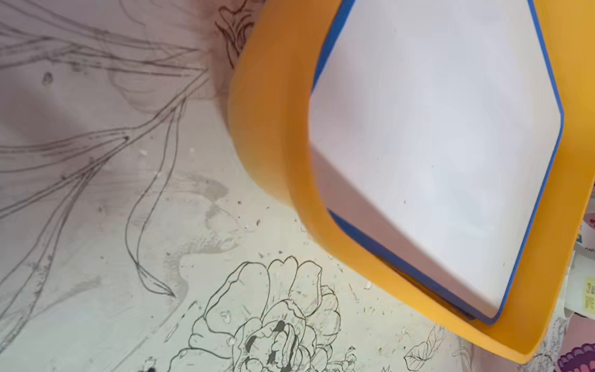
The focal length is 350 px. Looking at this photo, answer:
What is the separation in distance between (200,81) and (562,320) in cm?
79.1

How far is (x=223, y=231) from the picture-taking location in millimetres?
170

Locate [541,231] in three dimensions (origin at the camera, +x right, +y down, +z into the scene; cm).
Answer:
(23.6, 4.1, 31.7)

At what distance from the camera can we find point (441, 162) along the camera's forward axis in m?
0.22

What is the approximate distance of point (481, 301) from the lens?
10.97 inches

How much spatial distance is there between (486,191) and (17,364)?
27.9cm

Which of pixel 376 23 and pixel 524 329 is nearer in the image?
pixel 376 23

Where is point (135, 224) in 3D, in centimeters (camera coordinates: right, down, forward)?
(-6.3, 1.5, 14.7)

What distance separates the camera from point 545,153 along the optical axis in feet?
1.06

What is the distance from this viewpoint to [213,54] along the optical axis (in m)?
0.15

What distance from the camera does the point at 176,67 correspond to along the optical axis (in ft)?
0.48

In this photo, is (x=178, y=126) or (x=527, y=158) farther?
(x=527, y=158)

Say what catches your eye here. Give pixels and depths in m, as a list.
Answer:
- whiteboard (432, 104): 0.199 m

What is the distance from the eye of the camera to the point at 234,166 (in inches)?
6.63

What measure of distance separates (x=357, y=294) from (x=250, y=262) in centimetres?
9.1

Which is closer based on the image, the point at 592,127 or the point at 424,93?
the point at 424,93

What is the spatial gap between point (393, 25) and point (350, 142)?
0.190ft

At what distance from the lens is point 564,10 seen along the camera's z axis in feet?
0.84
